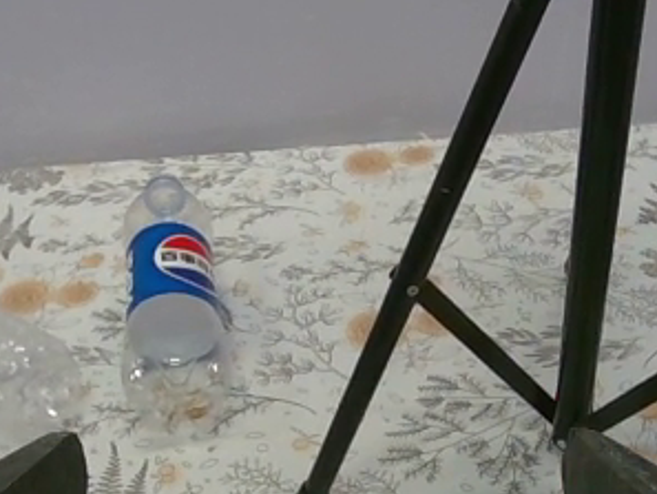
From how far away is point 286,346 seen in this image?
1.842 feet

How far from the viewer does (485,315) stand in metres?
0.566

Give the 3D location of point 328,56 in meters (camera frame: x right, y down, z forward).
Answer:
(0.000, -0.154, 0.731)

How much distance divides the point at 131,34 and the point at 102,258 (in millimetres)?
191

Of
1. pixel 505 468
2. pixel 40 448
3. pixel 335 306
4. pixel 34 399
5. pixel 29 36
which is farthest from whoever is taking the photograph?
pixel 29 36

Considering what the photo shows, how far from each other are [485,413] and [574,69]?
0.353 m

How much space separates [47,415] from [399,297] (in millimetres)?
274

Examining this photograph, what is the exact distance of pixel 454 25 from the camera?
712 mm

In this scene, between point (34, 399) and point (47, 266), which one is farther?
point (47, 266)

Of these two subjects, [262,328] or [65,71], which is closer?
[262,328]

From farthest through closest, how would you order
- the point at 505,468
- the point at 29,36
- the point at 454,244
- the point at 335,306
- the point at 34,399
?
the point at 29,36
the point at 454,244
the point at 335,306
the point at 34,399
the point at 505,468

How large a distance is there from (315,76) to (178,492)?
0.391 metres

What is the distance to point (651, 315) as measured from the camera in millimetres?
550

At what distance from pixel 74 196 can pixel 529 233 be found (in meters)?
0.373

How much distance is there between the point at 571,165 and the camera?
694mm

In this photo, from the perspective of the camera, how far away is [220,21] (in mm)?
715

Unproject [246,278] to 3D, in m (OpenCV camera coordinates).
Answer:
(-0.058, 0.023, 0.623)

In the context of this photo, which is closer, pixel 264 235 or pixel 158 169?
pixel 264 235

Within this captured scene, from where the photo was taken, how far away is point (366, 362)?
0.389m

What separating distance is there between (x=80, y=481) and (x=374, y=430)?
1.193ft

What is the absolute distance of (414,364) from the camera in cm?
53.7

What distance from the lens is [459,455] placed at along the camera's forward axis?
0.477m

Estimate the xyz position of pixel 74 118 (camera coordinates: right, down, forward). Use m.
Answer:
(-0.220, -0.110, 0.767)
